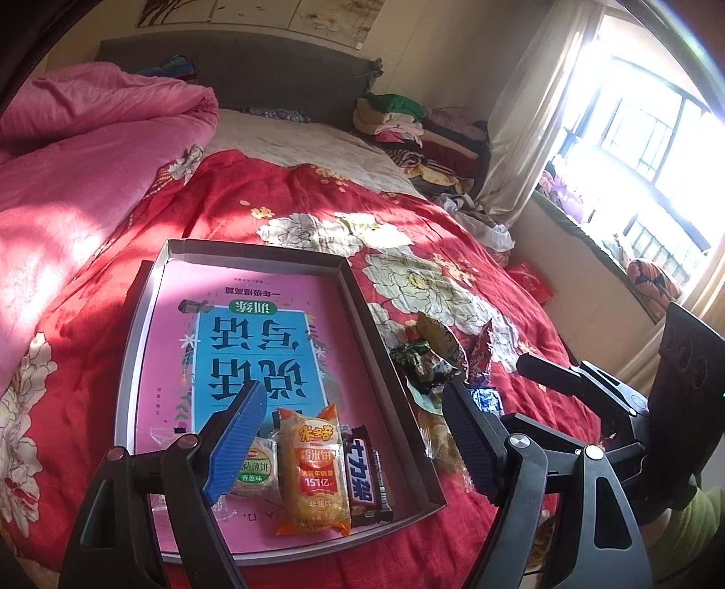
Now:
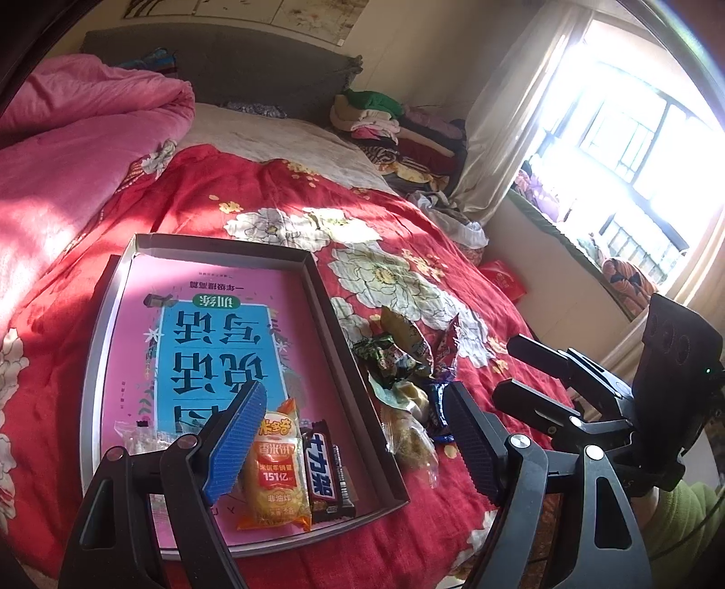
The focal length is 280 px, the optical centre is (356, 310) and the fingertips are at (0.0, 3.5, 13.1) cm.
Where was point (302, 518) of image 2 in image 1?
[341, 523]
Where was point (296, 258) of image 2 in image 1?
[331, 264]
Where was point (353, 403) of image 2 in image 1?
[392, 409]
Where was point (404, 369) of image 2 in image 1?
[441, 374]
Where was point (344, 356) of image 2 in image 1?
[382, 362]
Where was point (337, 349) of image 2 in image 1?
[375, 355]
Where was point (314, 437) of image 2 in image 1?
[355, 443]
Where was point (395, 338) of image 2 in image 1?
[431, 344]
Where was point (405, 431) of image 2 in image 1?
[443, 436]
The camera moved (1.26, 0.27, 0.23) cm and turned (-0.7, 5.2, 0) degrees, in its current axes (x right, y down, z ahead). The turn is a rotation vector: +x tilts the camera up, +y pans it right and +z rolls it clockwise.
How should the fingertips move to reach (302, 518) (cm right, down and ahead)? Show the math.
In image 1: (341, 523)
Lens distortion: too large to triangulate
Depth ≈ 14.6 cm
Right of the camera ≈ -3.6 cm
Down from the camera ≈ 13.8 cm
Offset = (right, down, depth) − fingertips = (-3.6, 13.8, 14.6) − (0.0, 3.5, 13.1) = (-3.6, 10.3, 1.5) cm
Between the fingers? no
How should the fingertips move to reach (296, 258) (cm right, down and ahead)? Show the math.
In image 1: (331, 264)
Lens distortion: small
Without the rotation = (331, 264) rotated by (0.7, -5.2, 0) degrees = (305, 260)
Disparity in x = 305 − 296 = 9 px, too small to triangulate
Depth ≈ 34.7 cm
Right of the camera ≈ -7.7 cm
Down from the camera ≈ -6.6 cm
Offset = (right, down, depth) − fingertips = (-7.7, -6.6, 34.7) − (0.0, 3.5, 13.1) = (-7.7, -10.1, 21.6) cm
Between the fingers? no
